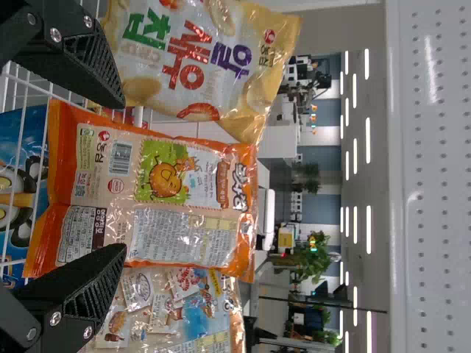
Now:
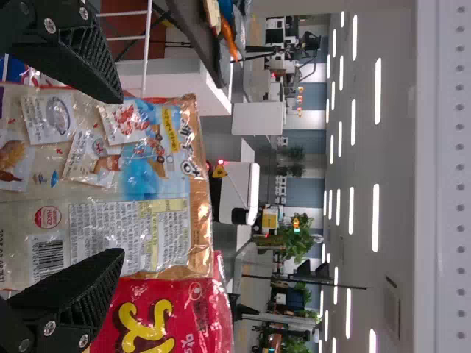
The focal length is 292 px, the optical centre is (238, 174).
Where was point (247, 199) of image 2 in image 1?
[263, 225]
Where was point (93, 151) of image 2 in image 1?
[165, 308]
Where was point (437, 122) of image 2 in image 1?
[407, 280]
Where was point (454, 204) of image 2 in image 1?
[421, 342]
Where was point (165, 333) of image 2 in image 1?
out of view
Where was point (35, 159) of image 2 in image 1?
[131, 323]
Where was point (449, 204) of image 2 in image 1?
[417, 343]
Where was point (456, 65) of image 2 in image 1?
[419, 238]
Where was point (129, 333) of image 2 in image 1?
out of view
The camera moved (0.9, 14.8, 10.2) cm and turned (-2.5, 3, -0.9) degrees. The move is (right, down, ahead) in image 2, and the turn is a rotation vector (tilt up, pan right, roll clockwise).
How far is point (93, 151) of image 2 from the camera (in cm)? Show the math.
Same point in image 1: (165, 308)
Lens distortion: small
Corrected for the turn = (165, 308) rotated by (2.5, -3, 0.9) degrees = (148, 293)
Parallax in y = 293 - 151 = 142 px
Pixels from centre = 293 - 174 = 119 px
Depth = (focal length × move down - pixels from centre × move ahead) / parallax = (292 × 14.8 - 119 × 10.2) / 142 = (4321.6 - 1213.8) / 142 = 3107.8 / 142 = 21.9 cm
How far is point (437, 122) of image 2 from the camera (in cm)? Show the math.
Same point in image 1: (407, 280)
Lens distortion: small
Corrected for the turn = (407, 280) rotated by (2.5, -3, 0.9) degrees = (383, 265)
Parallax in y = 265 - 122 = 143 px
Pixels from centre = 265 - 174 = 91 px
Depth = (focal length × move down - pixels from centre × move ahead) / parallax = (292 × 14.8 - 91 × 10.2) / 143 = (4321.6 - 928.2) / 143 = 3393.4 / 143 = 23.7 cm
